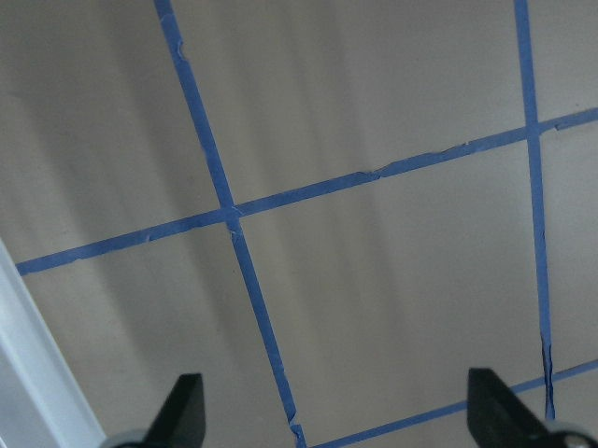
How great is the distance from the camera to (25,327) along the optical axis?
326 mm

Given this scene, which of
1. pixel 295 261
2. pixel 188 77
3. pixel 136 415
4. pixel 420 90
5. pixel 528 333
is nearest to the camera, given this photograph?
pixel 188 77

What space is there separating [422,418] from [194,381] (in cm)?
33.3

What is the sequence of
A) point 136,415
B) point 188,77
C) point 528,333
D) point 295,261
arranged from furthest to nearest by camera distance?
point 528,333 → point 136,415 → point 295,261 → point 188,77

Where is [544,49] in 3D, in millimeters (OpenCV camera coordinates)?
(176, -127, 313)

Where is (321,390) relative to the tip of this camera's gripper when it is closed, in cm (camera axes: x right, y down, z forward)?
(0.6, 8.8, 21.9)

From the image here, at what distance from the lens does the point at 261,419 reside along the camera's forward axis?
0.381m

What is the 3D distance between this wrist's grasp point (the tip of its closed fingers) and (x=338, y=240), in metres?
0.184

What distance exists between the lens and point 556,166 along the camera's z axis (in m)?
0.343

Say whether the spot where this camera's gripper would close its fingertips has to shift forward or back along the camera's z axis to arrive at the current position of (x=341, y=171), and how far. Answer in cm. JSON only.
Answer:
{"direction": "forward", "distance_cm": 16.1}

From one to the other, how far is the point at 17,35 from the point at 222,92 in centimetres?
12.9

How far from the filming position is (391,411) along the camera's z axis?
39.7 centimetres

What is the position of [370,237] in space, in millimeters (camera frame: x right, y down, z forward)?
(54, 11, 341)

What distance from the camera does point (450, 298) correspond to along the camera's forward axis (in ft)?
1.205

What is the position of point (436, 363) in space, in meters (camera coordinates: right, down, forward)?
(0.121, 0.124, 0.387)

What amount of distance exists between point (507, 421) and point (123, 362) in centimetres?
30.8

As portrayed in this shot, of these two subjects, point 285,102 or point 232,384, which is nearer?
point 285,102

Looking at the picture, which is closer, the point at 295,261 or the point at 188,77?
the point at 188,77

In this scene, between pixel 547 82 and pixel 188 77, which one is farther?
pixel 547 82

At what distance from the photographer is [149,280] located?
1.075ft

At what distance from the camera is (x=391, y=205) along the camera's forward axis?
0.335 m

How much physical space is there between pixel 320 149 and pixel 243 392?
21.4 cm

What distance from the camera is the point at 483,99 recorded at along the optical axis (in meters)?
0.319

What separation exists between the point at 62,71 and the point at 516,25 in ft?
1.012

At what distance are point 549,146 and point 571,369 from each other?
0.221m

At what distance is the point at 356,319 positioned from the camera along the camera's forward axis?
0.362 m

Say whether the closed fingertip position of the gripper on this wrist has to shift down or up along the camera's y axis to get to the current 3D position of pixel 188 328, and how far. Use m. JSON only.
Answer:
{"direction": "down", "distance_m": 0.025}
